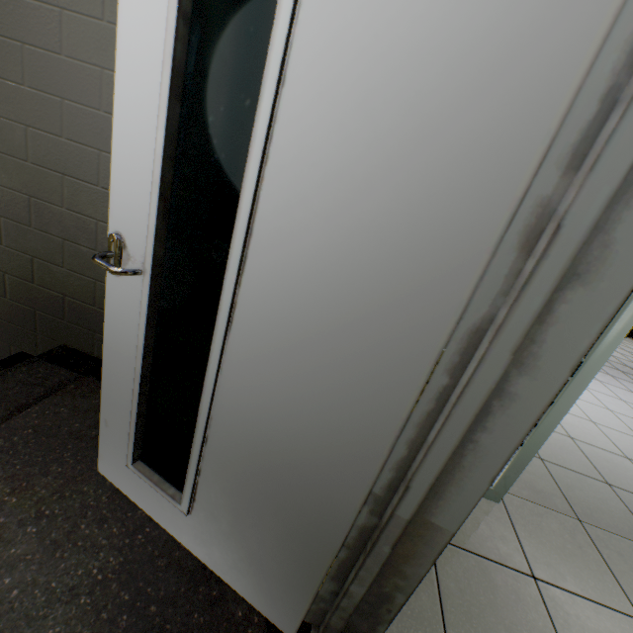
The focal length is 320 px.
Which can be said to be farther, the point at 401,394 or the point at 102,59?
the point at 102,59

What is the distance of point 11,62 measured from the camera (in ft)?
4.76

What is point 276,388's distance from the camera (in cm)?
81

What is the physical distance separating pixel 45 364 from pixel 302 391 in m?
1.79

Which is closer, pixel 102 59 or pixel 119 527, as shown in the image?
pixel 119 527

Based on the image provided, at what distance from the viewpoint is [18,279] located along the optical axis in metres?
1.86

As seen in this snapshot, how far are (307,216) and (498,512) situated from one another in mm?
2011

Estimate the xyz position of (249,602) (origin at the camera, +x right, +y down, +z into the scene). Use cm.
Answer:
(-23, 98, 108)

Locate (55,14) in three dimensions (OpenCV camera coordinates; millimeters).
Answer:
(-1111, -1288, 1349)

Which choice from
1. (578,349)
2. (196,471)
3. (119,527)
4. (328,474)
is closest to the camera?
(578,349)

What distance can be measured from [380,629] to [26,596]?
3.58 feet

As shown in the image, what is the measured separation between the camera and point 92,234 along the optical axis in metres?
1.67

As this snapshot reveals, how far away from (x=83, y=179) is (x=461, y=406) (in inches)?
76.0

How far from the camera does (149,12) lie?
712 mm

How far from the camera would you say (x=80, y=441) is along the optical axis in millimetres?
1428

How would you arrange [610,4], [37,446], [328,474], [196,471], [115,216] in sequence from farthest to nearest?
[37,446], [196,471], [115,216], [328,474], [610,4]

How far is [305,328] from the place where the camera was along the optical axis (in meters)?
0.73

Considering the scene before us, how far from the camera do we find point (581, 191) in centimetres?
51

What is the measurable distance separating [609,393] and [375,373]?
17.1ft

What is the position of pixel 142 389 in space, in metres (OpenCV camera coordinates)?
(-0.58, 0.24, 1.06)

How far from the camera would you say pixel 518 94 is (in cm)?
47

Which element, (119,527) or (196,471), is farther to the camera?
(119,527)

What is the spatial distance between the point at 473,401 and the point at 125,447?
1.22 m
